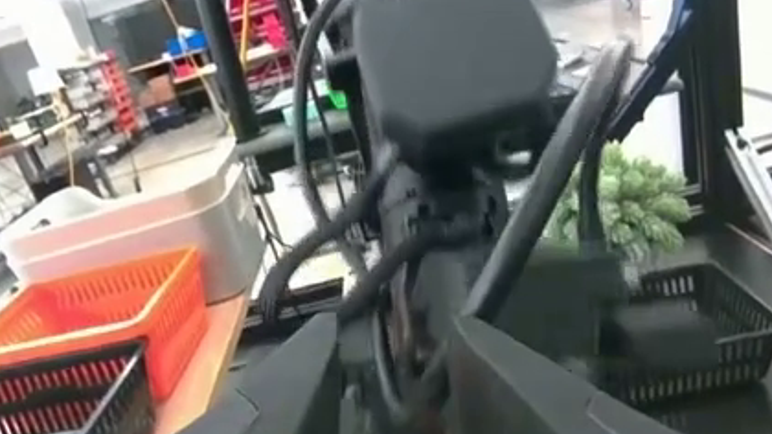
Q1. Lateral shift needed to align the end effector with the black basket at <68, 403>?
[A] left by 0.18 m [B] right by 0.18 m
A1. A

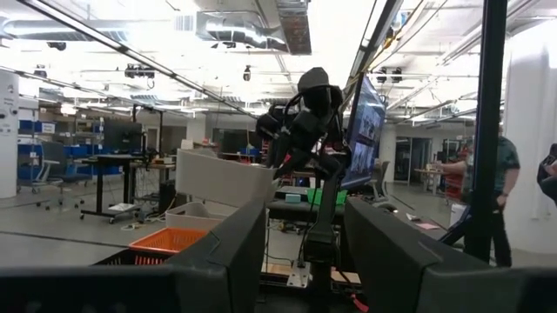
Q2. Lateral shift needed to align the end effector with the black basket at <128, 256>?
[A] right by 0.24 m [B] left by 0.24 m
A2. B

